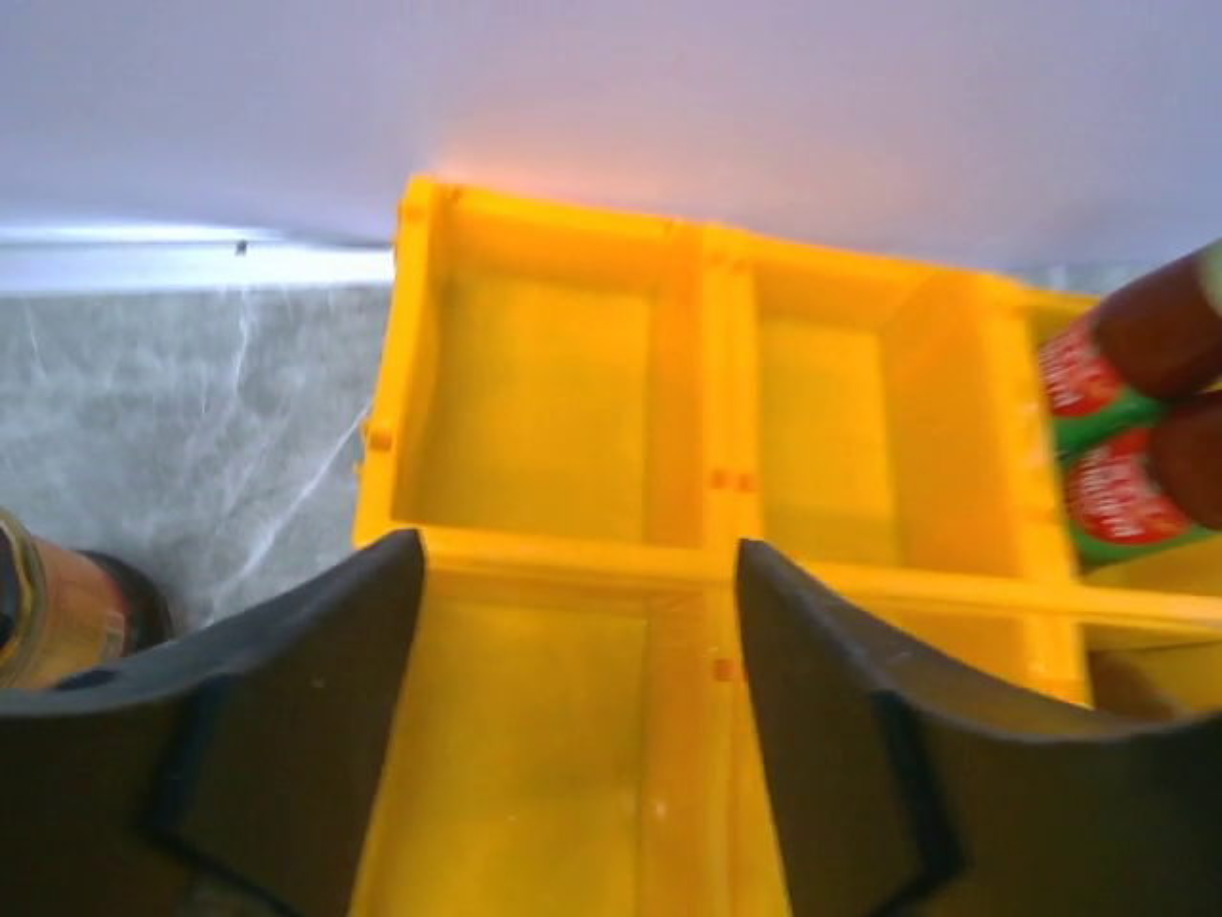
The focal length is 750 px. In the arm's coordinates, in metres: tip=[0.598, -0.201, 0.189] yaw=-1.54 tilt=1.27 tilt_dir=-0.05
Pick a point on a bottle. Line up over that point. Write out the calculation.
Bottle: at (1142, 352)
Spot straight below the gripper: (504, 654)
Offset right in the picture ~ 0.224 m
Offset up in the picture ~ 0.105 m
Picture right, in the arm's axes = (cos(yaw), sin(yaw)) = (cos(-1.54), sin(-1.54)) = (0.031, -1.000)
Picture up, in the arm's axes = (-sin(yaw), cos(yaw)) = (1.000, 0.031)
Move = offset right * picture right + offset up * picture up = 0.224 * (0.031, -1.000) + 0.105 * (1.000, 0.031) = (0.112, -0.221) m
Target = tip + move = (0.598, -0.201) + (0.112, -0.221) = (0.710, -0.422) m
Distance to move = sqrt(0.112**2 + (-0.221)**2) = 0.248 m
Already lined up (within 0.02 m)? 0.248 >= 0.02, so no
